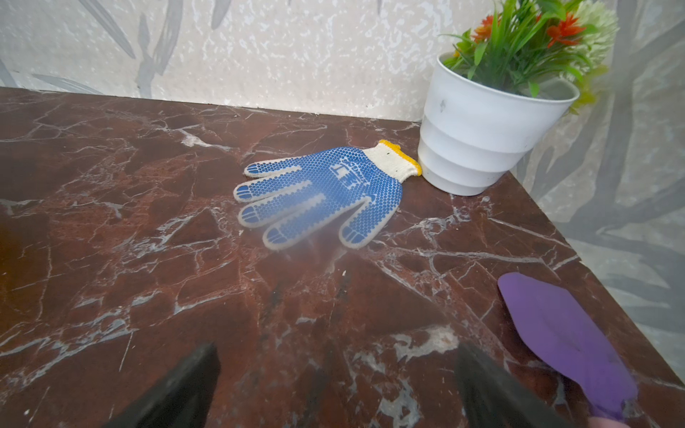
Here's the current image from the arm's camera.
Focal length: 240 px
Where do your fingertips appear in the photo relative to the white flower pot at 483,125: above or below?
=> The fingertips appear below the white flower pot at 483,125 in the photo.
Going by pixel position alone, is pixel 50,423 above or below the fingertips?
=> Pixel 50,423 appears below the fingertips in the 2D image.
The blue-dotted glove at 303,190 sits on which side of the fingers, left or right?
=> From what I can see, left.
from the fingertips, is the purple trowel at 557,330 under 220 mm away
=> Yes
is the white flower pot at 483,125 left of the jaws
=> No
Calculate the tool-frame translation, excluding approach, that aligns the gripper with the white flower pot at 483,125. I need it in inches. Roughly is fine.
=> It's 5 in to the right and 2 in up.
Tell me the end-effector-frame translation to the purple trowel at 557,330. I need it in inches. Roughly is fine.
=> In the end effector's own frame, reaching the purple trowel at 557,330 takes a move of 6 in to the right, 2 in down and 2 in forward.
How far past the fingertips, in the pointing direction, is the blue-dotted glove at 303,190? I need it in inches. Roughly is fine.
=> That'd be 7 in.
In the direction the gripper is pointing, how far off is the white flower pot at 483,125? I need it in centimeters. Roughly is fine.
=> About 17 cm.
